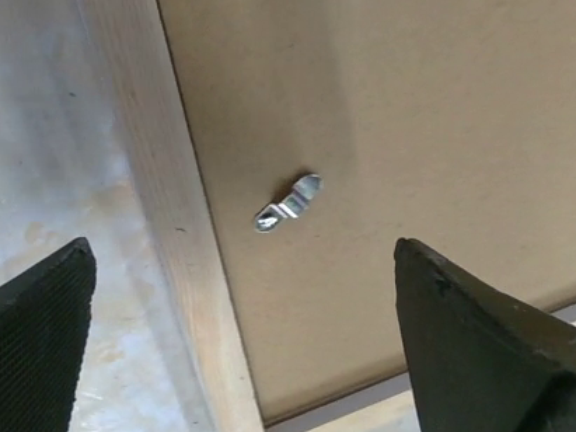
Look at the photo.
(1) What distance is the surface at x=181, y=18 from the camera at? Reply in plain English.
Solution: Somewhere near 141 mm.
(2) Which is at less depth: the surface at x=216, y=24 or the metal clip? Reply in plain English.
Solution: The surface at x=216, y=24, by the look of it.
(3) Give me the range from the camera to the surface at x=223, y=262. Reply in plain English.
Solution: About 187 mm from the camera.
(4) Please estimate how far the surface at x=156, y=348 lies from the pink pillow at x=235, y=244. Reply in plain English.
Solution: I don't see a pink pillow.
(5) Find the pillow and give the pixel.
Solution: I don't see a pillow.
